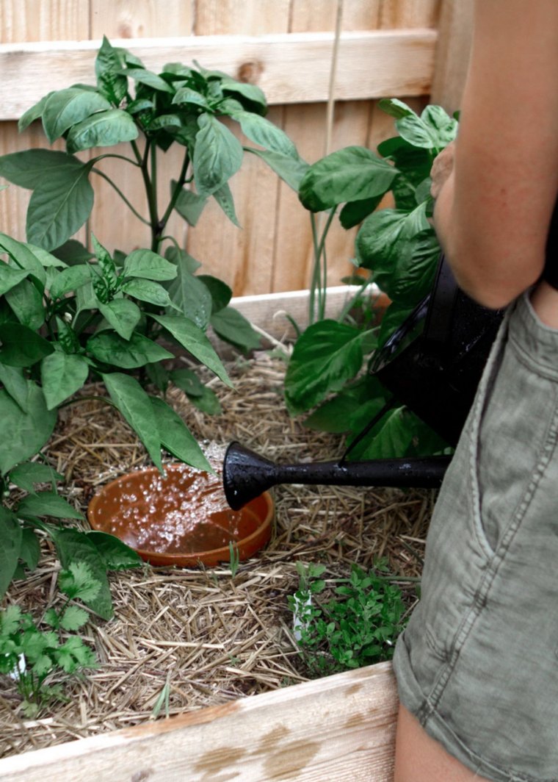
Operator: Which has the bigger maximum extent, the thin stalk near column 122, row 195 or the broad green leaf near column 344, row 178?
Robot: The broad green leaf.
Operator: How long does the clay dish filled with water measure from end to end?
Robot: 0.26 m.
Operator: Tell me which of the black watering can and the broad green leaf near column 344, row 178 sits nearer to the lens.
Robot: The black watering can.
Operator: Length of the straight line joining the watering can spout near column 338, row 472 and the black watering can near column 410, row 385?
Robot: 0.18 m.
